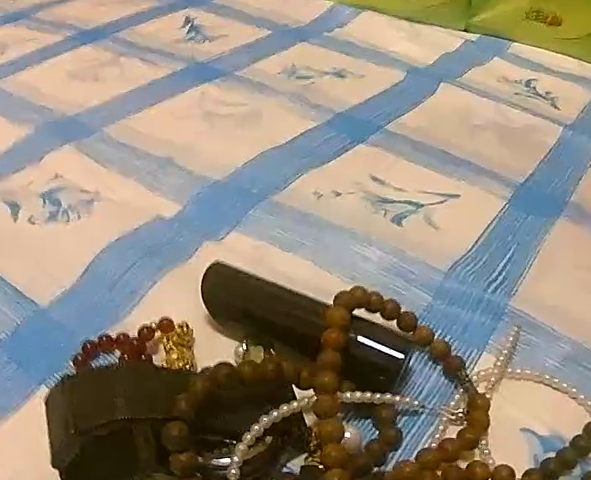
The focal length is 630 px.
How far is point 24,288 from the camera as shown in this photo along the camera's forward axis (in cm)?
22.8

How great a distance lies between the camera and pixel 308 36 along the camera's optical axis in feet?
1.538

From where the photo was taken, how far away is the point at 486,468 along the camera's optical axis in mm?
162

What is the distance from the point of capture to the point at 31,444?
175mm

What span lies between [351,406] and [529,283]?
0.356 feet

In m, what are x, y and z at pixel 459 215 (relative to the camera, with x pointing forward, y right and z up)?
(0.289, 0.077, 0.013)

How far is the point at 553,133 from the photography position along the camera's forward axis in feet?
1.234

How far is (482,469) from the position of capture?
16.2 centimetres

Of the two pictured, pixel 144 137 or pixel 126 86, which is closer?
pixel 144 137

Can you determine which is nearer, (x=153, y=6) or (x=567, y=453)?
(x=567, y=453)

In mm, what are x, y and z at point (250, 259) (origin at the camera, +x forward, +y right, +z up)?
(251, -18, -8)

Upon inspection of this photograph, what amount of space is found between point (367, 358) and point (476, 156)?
0.606 ft

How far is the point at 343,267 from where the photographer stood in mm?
252

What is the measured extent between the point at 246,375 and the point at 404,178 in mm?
168

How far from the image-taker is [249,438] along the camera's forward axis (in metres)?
0.170

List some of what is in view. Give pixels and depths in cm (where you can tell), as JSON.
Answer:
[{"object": "black tube", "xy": [297, 328], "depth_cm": 20.2}, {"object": "red bead bracelet", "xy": [128, 341]}, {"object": "thin pearl string", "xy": [257, 433]}, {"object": "brown bead strand", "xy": [329, 385]}]

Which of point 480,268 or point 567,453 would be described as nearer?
point 567,453

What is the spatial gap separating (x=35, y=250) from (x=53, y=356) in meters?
0.061
